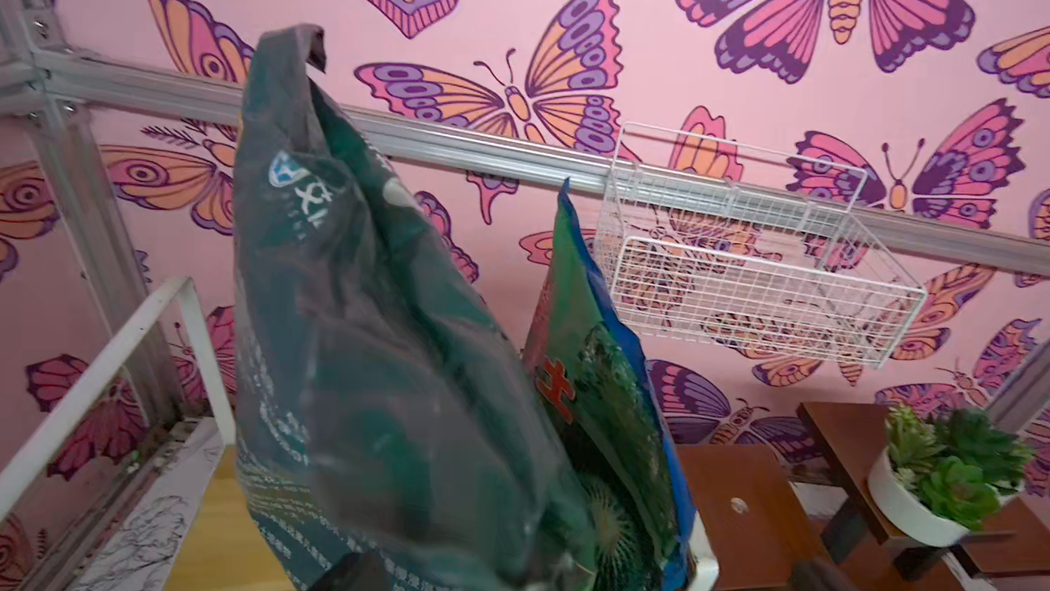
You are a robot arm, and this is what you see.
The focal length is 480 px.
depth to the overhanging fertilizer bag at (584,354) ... 22.1 centimeters.
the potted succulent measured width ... 10.7 centimeters.
